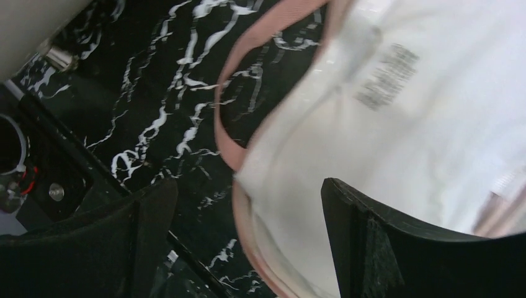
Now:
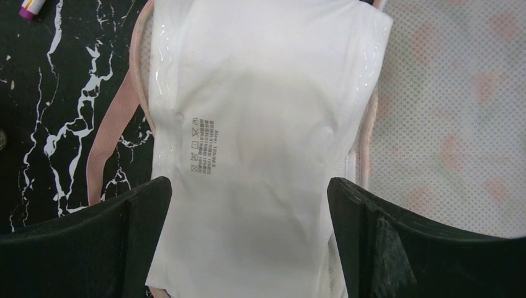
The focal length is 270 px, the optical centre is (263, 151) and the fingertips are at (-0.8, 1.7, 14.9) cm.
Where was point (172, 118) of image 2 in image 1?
[365, 34]
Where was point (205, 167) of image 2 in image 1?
[374, 102]
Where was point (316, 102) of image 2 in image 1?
out of view
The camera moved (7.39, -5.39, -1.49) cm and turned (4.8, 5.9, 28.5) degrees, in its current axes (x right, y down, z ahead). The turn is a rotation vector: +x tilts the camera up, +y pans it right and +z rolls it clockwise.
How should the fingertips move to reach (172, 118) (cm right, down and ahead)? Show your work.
Same point in image 1: (365, 34)
Lens distortion: small
Corrected for the turn = (365, 34) rotated by (-4.8, -5.9, -28.5) degrees = (274, 36)
Shift in x = 274 - 172 = 102 px
Pixels from centre = 274 - 263 = 11 px
Depth = (focal length * move right - pixels from centre * move ahead) / shift = (270 * 7.39 - 11 * (-1.49)) / 102 = (1995.3 - (-16.39)) / 102 = 2011.69 / 102 = 19.7 cm
Right of the camera = (x - centre x) * depth / focal length = (172 - 263) * 19.7 / 270 = -6.6 cm
Down from the camera = (y - centre y) * depth / focal length = (118 - 151) * 19.7 / 270 = -2.4 cm
From the fingertips = (right, down, depth) - fingertips = (-6.6, -2.4, 19.7) - (-0.8, 1.7, 14.9) = (-5.8, -4.1, 4.8) cm
Between the fingers? no
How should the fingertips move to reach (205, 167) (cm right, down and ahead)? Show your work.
Same point in image 1: (374, 102)
Lens distortion: small
Corrected for the turn = (374, 102) rotated by (-4.8, -5.9, -28.5) degrees = (313, 87)
Shift in x = 313 - 205 = 108 px
Pixels from centre = 313 - 263 = 50 px
Depth = (focal length * move right - pixels from centre * move ahead) / shift = (270 * 7.39 - 50 * (-1.49)) / 108 = (1995.3 - (-74.5)) / 108 = 2069.8 / 108 = 19.2 cm
Right of the camera = (x - centre x) * depth / focal length = (205 - 263) * 19.2 / 270 = -4.1 cm
Down from the camera = (y - centre y) * depth / focal length = (167 - 151) * 19.2 / 270 = 1.1 cm
From the fingertips = (right, down, depth) - fingertips = (-4.1, 1.1, 19.2) - (-0.8, 1.7, 14.9) = (-3.3, -0.6, 4.3) cm
Between the fingers? no
